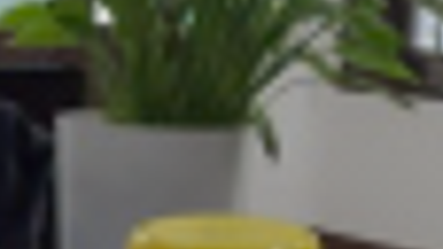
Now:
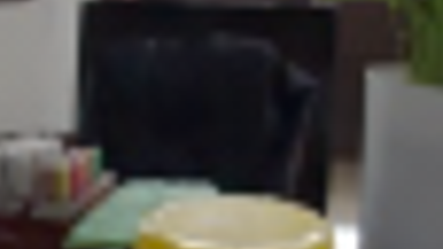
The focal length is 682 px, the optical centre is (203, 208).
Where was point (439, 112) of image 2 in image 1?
[116, 148]
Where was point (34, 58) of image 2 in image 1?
out of view
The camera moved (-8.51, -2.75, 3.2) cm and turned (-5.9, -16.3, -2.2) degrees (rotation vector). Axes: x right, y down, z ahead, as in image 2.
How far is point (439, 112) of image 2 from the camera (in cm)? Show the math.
Match in image 1: (116, 148)
Lens distortion: too large to triangulate
Depth by eye: about 45.5 cm
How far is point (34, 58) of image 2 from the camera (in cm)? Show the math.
Match in image 1: out of view, so can't triangulate
Depth by eye: about 348.3 cm
